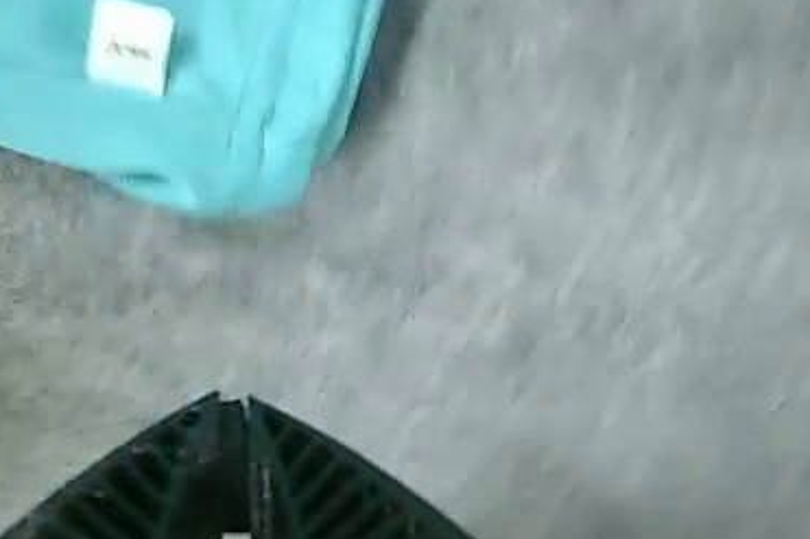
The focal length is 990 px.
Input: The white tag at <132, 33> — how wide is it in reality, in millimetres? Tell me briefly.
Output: From the image, the width of the white tag at <132, 33> is estimated at 17 mm.
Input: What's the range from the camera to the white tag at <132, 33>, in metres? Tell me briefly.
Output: The white tag at <132, 33> appears at a camera distance of 0.212 m.
